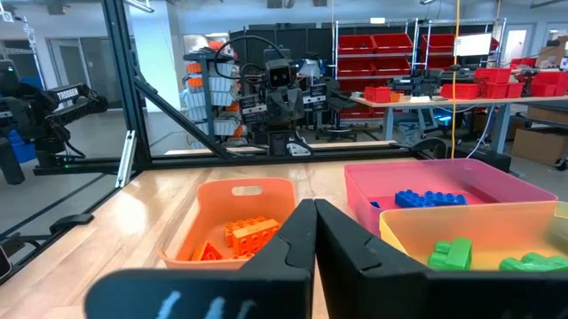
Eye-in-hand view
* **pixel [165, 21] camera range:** 415.0 centimetres
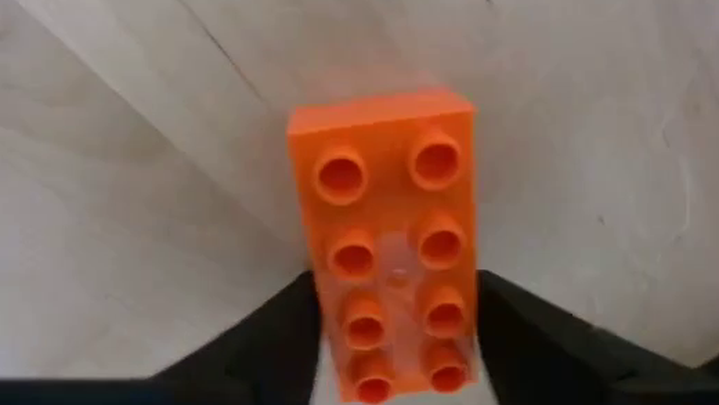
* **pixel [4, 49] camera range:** 8.6 centimetres
